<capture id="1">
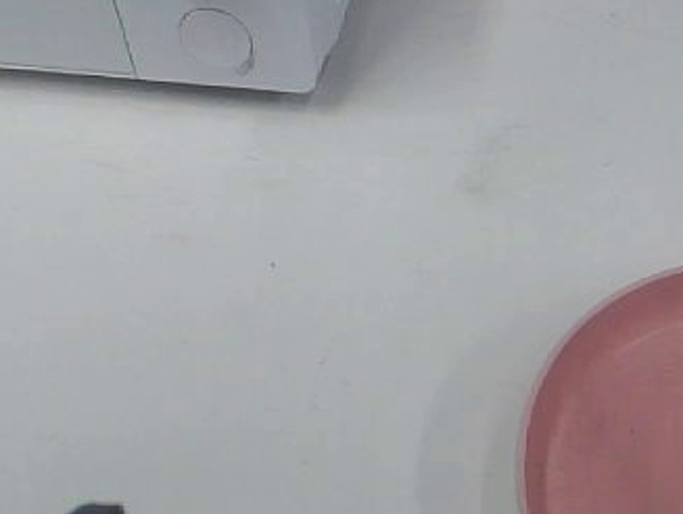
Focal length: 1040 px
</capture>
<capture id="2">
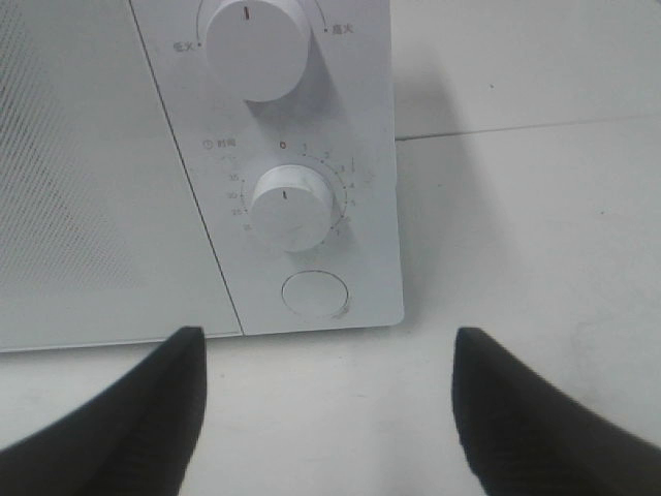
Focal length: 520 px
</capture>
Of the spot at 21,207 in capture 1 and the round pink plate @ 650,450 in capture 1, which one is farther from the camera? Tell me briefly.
That's the spot at 21,207 in capture 1.

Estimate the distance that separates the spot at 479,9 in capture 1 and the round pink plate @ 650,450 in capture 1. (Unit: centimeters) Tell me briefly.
It comes to 30.1 cm.

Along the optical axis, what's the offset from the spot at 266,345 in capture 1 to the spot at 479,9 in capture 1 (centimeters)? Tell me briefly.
15.5 cm farther.

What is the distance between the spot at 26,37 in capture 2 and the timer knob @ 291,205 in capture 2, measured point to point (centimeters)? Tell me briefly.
Around 12.0 cm, point to point.

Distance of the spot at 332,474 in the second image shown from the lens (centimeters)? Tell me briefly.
Maybe 24.3 cm.

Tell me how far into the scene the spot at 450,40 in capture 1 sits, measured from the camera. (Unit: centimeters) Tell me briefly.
Depth: 58.0 cm.

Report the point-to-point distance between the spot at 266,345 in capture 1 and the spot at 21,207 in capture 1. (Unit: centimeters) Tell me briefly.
Close to 14.9 cm.

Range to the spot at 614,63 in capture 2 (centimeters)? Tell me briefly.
Maybe 58.2 cm.

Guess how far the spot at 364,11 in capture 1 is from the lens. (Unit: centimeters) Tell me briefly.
The camera is 60.4 cm from the spot at 364,11 in capture 1.

